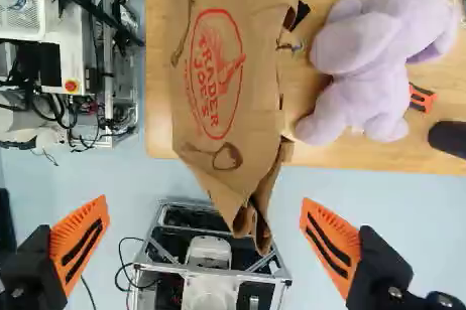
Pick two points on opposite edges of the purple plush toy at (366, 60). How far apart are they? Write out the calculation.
Real size ≈ 17.4 cm
Edges: (316, 35), (408, 82)
Size in the image = √((408 - 316)² + (82 - 35)²) = 103 px
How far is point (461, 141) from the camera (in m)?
0.473
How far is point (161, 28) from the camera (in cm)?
50.6
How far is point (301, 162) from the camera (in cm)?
57.1
